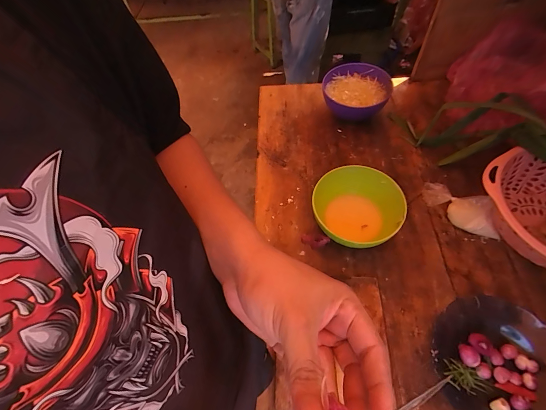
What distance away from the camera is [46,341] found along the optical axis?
0.134 meters

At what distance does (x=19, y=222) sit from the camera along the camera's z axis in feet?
0.419

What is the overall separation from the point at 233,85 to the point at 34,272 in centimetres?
197.6

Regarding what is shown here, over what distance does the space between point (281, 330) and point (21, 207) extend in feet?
0.517

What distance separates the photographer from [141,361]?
0.590ft

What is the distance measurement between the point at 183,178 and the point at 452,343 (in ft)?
1.440

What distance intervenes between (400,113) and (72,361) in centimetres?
74.3

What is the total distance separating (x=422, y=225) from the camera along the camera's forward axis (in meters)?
0.536

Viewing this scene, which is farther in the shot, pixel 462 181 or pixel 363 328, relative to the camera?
pixel 462 181

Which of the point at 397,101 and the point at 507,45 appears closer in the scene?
the point at 507,45

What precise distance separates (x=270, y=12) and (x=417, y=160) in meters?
1.490

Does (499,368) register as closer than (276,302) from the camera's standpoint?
No

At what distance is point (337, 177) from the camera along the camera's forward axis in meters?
0.541

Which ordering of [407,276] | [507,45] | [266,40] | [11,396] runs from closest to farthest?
[11,396], [407,276], [507,45], [266,40]

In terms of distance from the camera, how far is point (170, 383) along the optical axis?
0.200 m

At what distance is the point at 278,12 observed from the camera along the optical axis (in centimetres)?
120.4

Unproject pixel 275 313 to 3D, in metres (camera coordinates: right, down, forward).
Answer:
(0.002, 0.074, 0.198)

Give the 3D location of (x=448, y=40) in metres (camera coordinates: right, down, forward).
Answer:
(0.388, -0.363, 0.647)

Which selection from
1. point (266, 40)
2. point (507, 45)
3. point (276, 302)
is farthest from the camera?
point (266, 40)

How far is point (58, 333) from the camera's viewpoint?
5.45 inches

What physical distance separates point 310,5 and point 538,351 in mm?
1148

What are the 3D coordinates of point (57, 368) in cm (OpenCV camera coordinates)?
(-10.2, 7.8, 13.9)

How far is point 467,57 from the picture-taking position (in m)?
0.623
